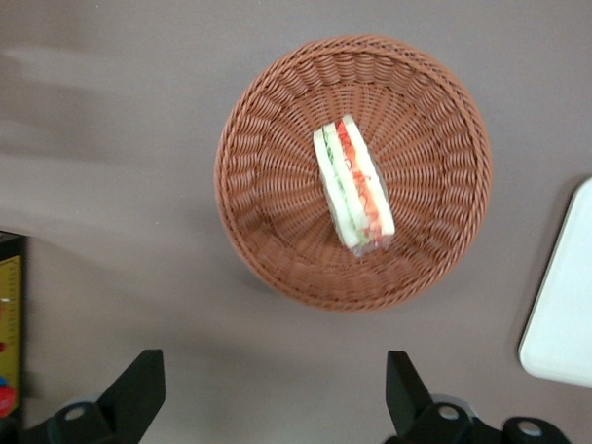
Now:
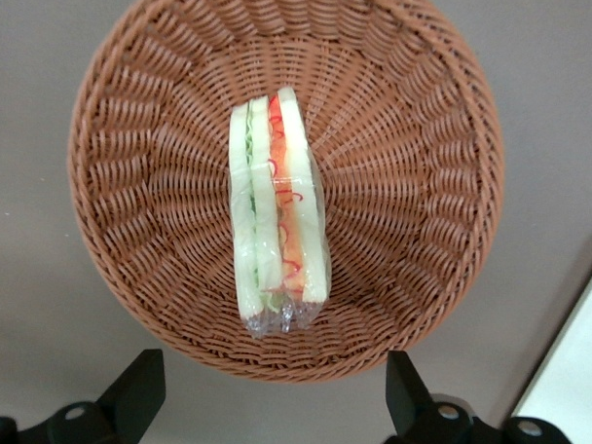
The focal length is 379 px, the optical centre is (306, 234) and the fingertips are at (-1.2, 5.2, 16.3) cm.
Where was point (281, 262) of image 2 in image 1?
[365, 215]
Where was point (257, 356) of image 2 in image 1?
[342, 297]
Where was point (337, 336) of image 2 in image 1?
[394, 277]
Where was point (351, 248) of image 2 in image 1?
[396, 216]
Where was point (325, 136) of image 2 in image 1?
[372, 143]
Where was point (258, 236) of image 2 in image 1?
[348, 202]
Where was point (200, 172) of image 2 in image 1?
[291, 177]
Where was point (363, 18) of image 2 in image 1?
[390, 68]
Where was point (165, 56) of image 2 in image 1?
[268, 106]
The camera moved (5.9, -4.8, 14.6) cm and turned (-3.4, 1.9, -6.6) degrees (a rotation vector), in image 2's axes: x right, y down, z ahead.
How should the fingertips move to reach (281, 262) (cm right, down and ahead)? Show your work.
Match in image 1: (365, 215)
Lens distortion: small
Corrected for the turn = (365, 215) rotated by (3.4, -1.9, 6.6) degrees = (356, 199)
Parallax in x = 356 - 281 = 75 px
Pixels from centre = 356 - 306 = 50 px
Depth = (focal length * move right - pixels from centre * move ahead) / parallax = (379 * 5.9 - 50 * 14.6) / 75 = (2236.1 - 730) / 75 = 1506.1 / 75 = 20.1 cm
Right of the camera = (x - centre x) * depth / focal length = (281 - 306) * 20.1 / 379 = -1.3 cm
Down from the camera = (y - centre y) * depth / focal length = (262 - 234) * 20.1 / 379 = 1.5 cm
Offset = (right, down, depth) - fingertips = (-1.3, 1.5, 20.1) - (-1.2, 5.2, 16.3) = (-0.1, -3.7, 3.8) cm
Between the fingers? no
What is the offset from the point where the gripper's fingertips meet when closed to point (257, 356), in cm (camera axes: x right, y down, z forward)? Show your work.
Match in image 1: (342, 297)
Lens distortion: small
Corrected for the turn = (342, 297) rotated by (3.4, -1.9, 6.6) degrees = (323, 277)
Parallax in y = 277 - 356 = -79 px
Pixels from centre = 277 - 234 = 43 px
Depth = (focal length * move down - pixels from centre * move ahead) / parallax = (379 * (-4.8) - 43 * 14.6) / (-79) = (-1819.2 - 627.8) / (-79) = -2447 / (-79) = 31.0 cm
Right of the camera = (x - centre x) * depth / focal length = (257 - 306) * 31.0 / 379 = -4.0 cm
Down from the camera = (y - centre y) * depth / focal length = (356 - 234) * 31.0 / 379 = 10.0 cm
Offset = (right, down, depth) - fingertips = (-4.0, 10.0, 31.0) - (-1.2, 5.2, 16.3) = (-2.8, 4.8, 14.7) cm
Between the fingers? no
